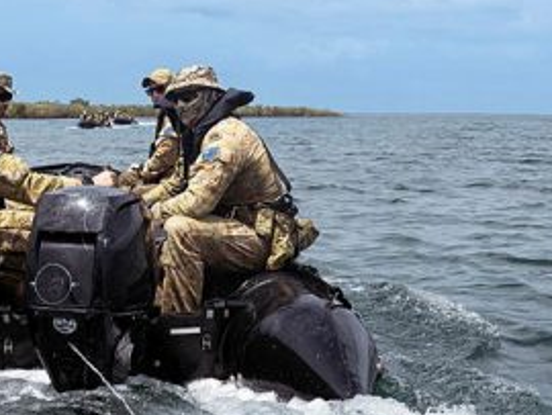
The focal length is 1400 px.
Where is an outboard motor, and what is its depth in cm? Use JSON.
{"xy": [88, 283], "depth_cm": 471.0}
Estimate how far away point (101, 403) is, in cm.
490.8
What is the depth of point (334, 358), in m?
4.984
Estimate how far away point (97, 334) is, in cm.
476.3
